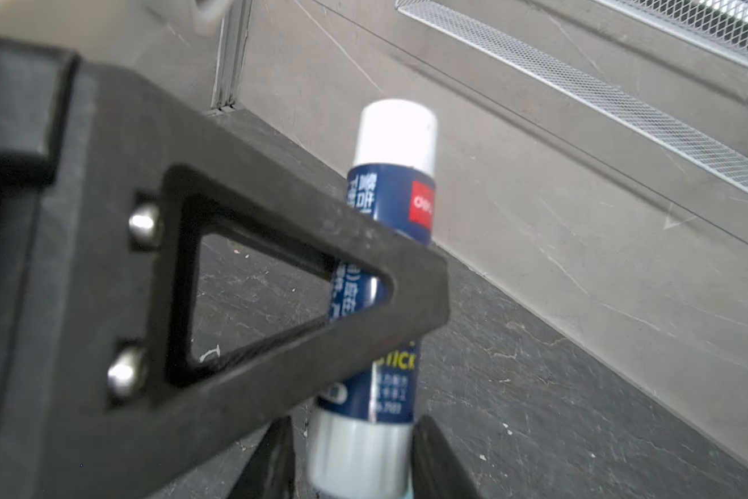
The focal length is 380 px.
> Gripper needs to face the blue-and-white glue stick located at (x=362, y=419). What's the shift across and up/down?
Approximately 0.1 inches to the right and 0.4 inches up.
